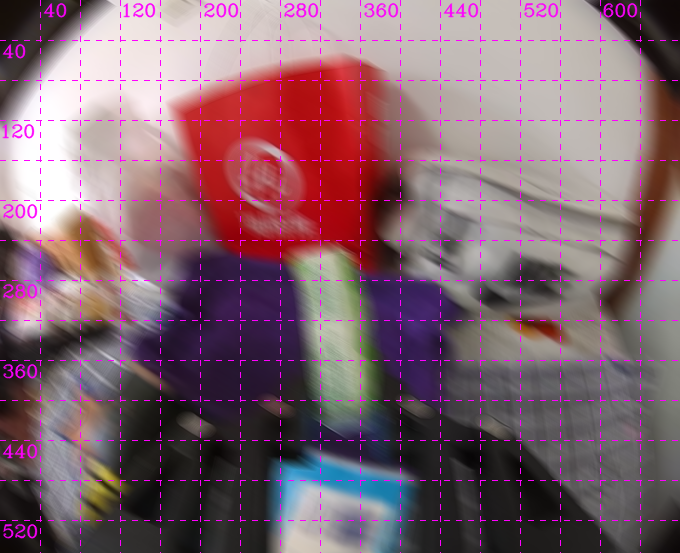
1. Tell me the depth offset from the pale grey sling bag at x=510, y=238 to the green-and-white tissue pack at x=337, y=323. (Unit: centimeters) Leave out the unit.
-13.2
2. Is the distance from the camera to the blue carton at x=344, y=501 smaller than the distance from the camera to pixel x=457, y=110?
yes
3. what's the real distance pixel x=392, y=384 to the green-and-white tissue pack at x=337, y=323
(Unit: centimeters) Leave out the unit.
3.1
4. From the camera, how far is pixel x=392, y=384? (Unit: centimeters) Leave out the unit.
9.0
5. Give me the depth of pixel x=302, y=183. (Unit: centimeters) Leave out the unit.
26.0
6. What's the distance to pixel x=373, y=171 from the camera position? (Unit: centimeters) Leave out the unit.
27.7
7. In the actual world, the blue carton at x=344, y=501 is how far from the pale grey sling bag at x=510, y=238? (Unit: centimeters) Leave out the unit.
27.4
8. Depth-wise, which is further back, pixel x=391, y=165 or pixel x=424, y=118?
pixel x=391, y=165
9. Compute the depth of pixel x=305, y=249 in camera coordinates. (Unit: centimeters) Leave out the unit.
32.2
